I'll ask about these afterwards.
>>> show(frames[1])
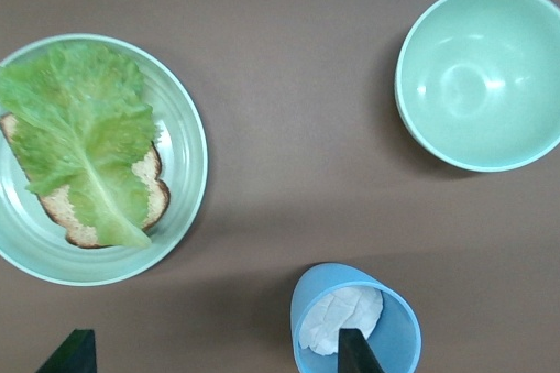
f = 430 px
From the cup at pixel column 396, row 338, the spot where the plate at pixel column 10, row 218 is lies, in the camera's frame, 30cm to the left, 8cm up and 6cm forward.
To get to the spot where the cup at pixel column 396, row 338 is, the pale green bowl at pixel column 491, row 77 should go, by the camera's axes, 10cm to the left, 19cm down and 5cm back.
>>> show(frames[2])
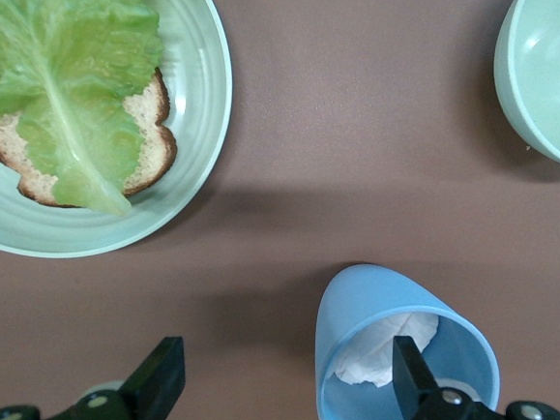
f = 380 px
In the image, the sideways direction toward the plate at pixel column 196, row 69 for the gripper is left.
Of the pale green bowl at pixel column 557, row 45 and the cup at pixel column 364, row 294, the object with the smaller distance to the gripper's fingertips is the cup.
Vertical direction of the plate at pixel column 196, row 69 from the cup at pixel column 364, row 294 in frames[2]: up
